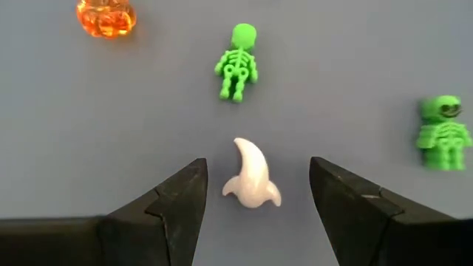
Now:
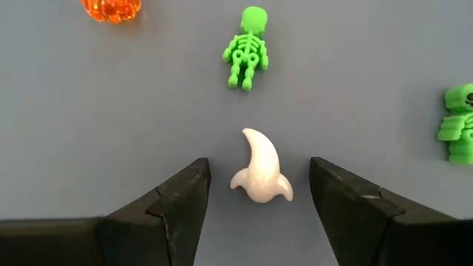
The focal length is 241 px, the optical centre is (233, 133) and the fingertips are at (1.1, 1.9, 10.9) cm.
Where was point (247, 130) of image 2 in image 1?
[239, 140]
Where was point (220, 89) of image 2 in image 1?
[212, 100]
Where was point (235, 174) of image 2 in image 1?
[227, 182]
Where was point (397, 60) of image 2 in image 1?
[378, 74]
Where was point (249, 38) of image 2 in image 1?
[239, 53]
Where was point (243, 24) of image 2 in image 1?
[234, 40]
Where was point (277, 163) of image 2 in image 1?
[266, 171]
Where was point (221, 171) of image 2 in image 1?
[215, 178]
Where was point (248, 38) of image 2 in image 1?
[239, 54]
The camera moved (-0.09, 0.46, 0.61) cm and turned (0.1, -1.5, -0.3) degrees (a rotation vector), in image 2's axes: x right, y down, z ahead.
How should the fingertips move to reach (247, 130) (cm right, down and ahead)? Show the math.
Same point in image 1: (239, 140)
Lens distortion: small
Corrected for the turn = (239, 140) rotated by (-0.1, 1.5, 0.3) degrees = (245, 140)
Parallax in y = 140 - 130 = 10 px
Pixels from centre = 140 - 133 = 7 px
Depth = (focal length × move down - pixels from centre × move ahead) / parallax = (241 × 0.46 - 7 × 0.61) / 10 = (110.86 - 4.27) / 10 = 106.59 / 10 = 10.7 cm
Right of the camera = (x - centre x) × depth / focal length = (247 - 233) × 10.7 / 241 = 0.6 cm
Down from the camera = (y - centre y) × depth / focal length = (130 - 133) × 10.7 / 241 = -0.1 cm
From the fingertips = (right, down, depth) - fingertips = (0.6, -0.1, 10.7) - (1.1, 1.9, 10.9) = (-0.5, -2.0, -0.2) cm
Would closing now pinch that exact spot? no
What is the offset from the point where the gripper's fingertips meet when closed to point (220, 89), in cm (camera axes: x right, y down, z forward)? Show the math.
Same point in image 1: (212, 100)
Lens distortion: small
Corrected for the turn = (212, 100) rotated by (-0.1, 1.5, 0.3) degrees = (219, 100)
Parallax in y = 100 - 89 = 11 px
Pixels from centre = 100 - 133 = -33 px
Depth = (focal length × move down - pixels from centre × move ahead) / parallax = (241 × 0.46 - (-33) × 0.61) / 11 = (110.86 - (-20.13)) / 11 = 130.99 / 11 = 11.9 cm
Right of the camera = (x - centre x) × depth / focal length = (220 - 233) × 11.9 / 241 = -0.6 cm
Down from the camera = (y - centre y) × depth / focal length = (89 - 133) × 11.9 / 241 = -2.2 cm
From the fingertips = (right, down, depth) - fingertips = (-0.6, -2.2, 11.9) - (1.1, 1.9, 10.9) = (-1.7, -4.1, 1.0) cm
Would closing now pinch that exact spot? no
